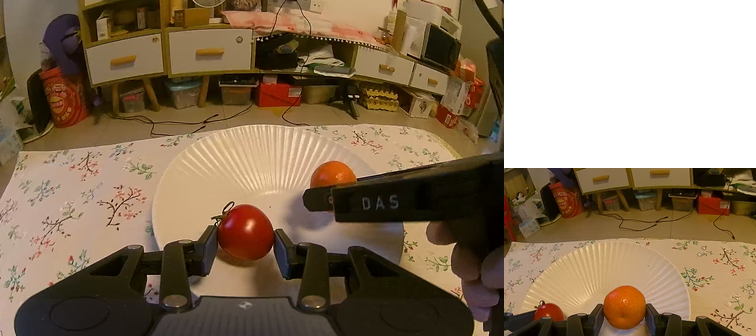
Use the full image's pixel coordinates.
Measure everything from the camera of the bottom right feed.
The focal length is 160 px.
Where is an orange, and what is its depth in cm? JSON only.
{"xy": [624, 307], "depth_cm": 12.6}
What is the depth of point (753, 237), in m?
0.676
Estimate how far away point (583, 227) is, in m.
1.095
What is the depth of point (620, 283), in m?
0.213
